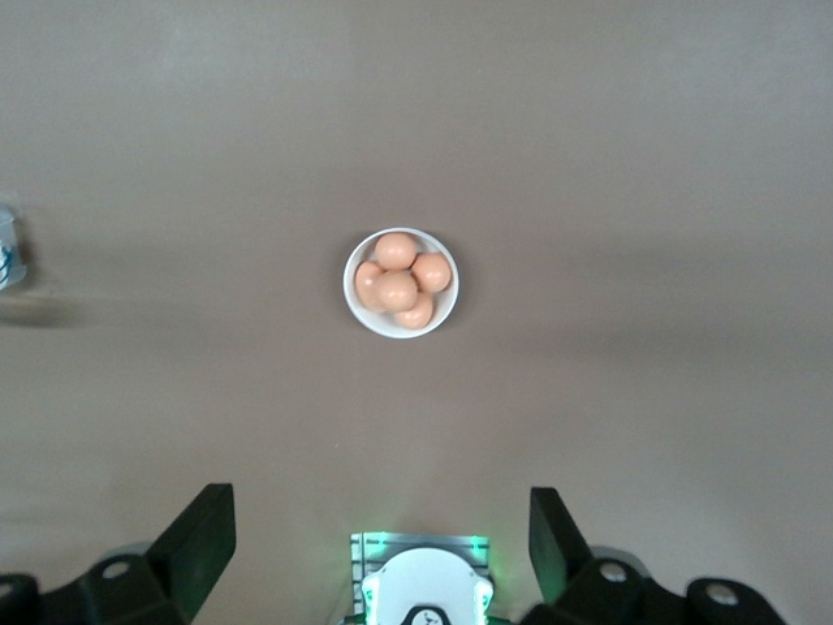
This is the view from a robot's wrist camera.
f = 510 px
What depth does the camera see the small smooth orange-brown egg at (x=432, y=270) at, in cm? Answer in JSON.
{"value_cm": 52}
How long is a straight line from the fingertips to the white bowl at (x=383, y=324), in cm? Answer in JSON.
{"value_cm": 39}
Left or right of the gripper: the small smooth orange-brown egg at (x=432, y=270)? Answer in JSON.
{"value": "right"}
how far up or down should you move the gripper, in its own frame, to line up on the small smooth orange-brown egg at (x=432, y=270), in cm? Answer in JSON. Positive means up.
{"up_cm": 6}
